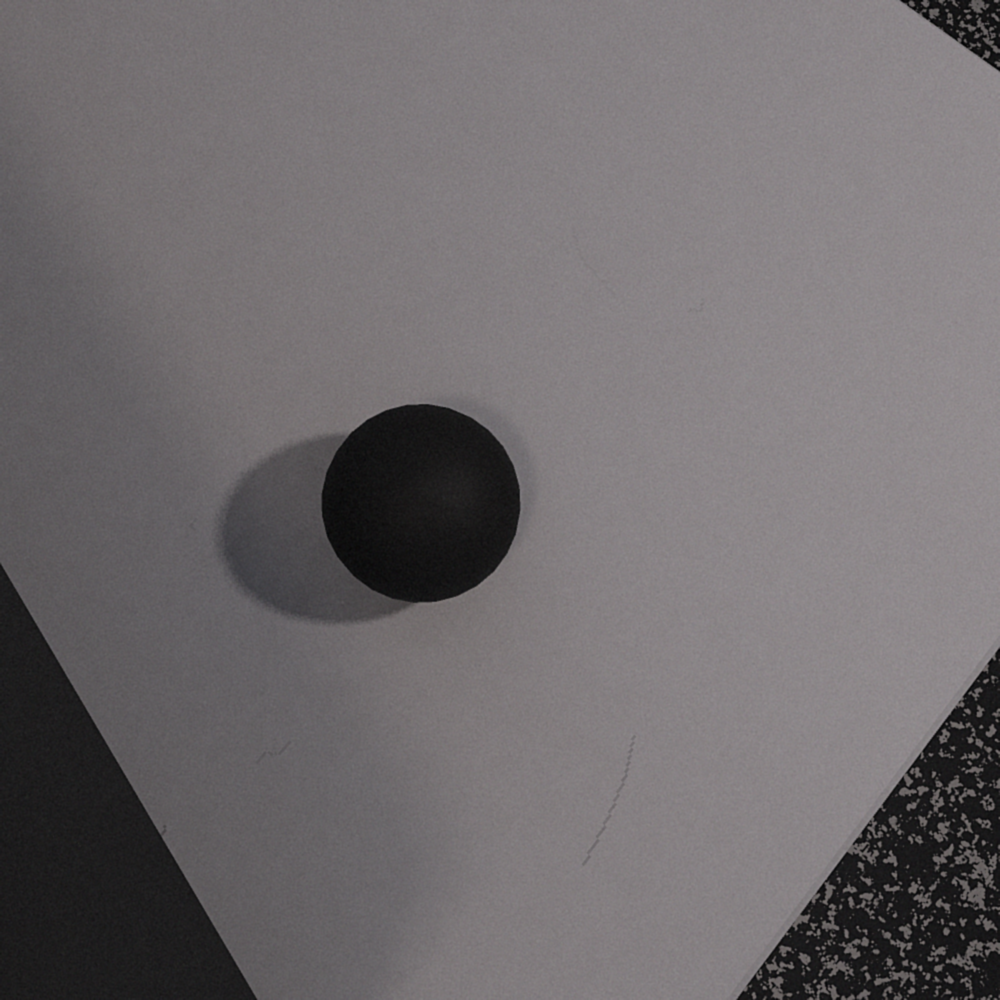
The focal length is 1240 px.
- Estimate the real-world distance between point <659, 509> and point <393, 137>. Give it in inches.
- About 4.2 inches
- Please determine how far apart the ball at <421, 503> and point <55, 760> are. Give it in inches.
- About 3.2 inches
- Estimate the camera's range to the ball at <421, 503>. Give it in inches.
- About 9.0 inches
